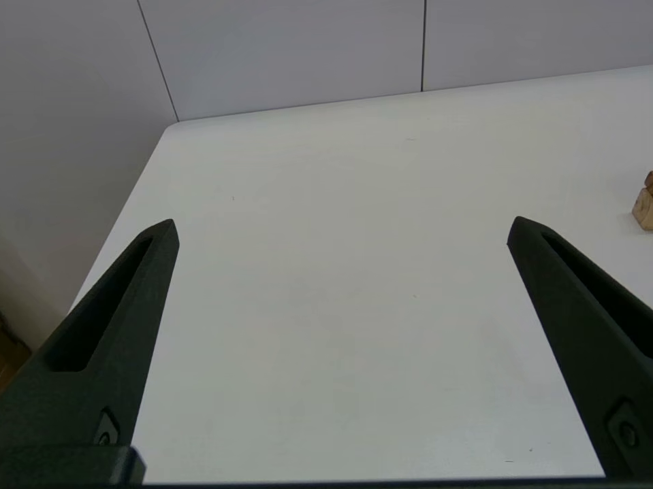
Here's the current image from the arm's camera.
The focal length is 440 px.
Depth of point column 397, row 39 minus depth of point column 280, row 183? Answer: 4.2 inches
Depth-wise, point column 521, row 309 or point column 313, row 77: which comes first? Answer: point column 521, row 309
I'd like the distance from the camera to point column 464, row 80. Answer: 27.3 inches
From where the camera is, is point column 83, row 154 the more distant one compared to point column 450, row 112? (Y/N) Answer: Y
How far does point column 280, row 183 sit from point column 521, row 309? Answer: 12.1 inches
